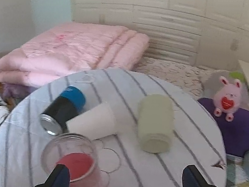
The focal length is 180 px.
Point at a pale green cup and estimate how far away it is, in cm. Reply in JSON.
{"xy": [155, 124], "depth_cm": 32.9}
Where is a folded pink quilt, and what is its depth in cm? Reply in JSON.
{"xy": [70, 52], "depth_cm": 106.9}
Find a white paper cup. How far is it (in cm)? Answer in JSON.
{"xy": [92, 122], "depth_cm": 34.0}
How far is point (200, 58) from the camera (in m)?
1.825
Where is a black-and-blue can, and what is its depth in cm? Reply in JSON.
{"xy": [64, 109], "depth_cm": 36.5}
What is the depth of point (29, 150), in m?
0.341
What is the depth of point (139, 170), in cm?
32.1
